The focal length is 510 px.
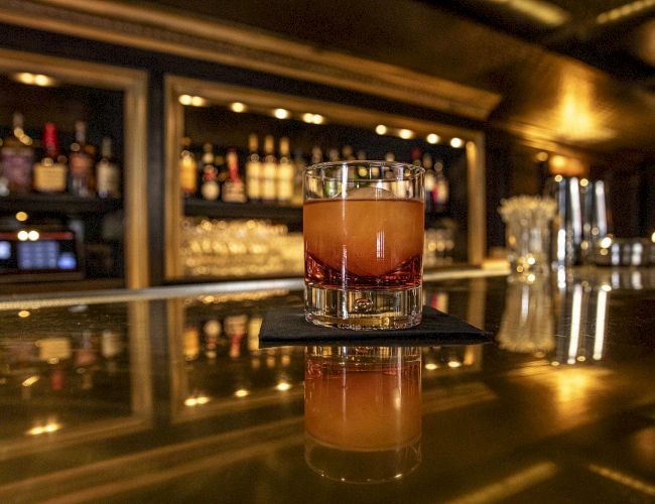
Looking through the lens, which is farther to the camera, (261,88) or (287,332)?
(261,88)

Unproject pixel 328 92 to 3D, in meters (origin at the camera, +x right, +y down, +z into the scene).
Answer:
(0.00, -0.70, 2.24)

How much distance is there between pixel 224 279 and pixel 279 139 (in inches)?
31.3

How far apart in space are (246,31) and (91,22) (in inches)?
20.7

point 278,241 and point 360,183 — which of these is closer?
point 360,183

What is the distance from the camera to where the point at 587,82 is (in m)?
2.57

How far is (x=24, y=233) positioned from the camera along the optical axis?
1.78 m

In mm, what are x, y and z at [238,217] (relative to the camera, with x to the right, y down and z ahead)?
(-393, -153, 2246)

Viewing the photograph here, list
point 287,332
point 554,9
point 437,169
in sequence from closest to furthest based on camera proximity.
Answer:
point 287,332, point 554,9, point 437,169

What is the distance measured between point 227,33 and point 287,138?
0.65 metres

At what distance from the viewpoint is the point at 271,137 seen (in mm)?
2375

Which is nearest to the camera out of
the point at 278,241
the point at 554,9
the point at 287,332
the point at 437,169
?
the point at 287,332

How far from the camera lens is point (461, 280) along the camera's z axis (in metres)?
1.12

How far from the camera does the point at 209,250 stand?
2096mm

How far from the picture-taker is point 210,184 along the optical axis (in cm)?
220

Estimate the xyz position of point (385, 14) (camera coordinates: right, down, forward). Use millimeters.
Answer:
(197, -807, 1734)

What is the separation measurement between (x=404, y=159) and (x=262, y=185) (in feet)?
3.00

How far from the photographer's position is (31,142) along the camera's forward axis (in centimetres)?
194

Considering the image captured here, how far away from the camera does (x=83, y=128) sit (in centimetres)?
198

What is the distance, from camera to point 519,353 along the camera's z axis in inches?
12.6

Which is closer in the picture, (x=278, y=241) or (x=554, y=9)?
(x=554, y=9)

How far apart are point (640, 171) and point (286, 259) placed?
3.85 metres

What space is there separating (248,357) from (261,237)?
1935mm
